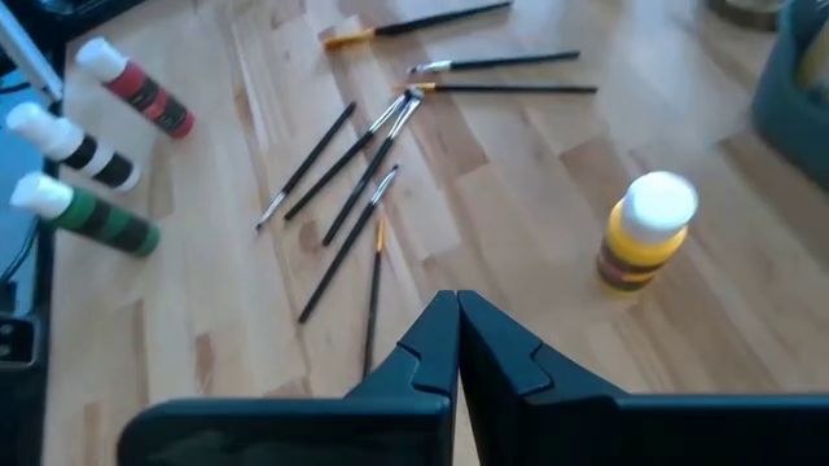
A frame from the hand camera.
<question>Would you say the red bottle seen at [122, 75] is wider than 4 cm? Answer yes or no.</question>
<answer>no</answer>
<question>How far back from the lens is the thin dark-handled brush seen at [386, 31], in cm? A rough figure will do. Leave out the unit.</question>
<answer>40</answer>
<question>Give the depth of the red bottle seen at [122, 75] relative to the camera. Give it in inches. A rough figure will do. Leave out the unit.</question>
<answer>14</answer>
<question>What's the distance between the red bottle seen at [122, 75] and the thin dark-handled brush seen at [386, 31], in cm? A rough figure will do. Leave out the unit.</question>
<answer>23</answer>
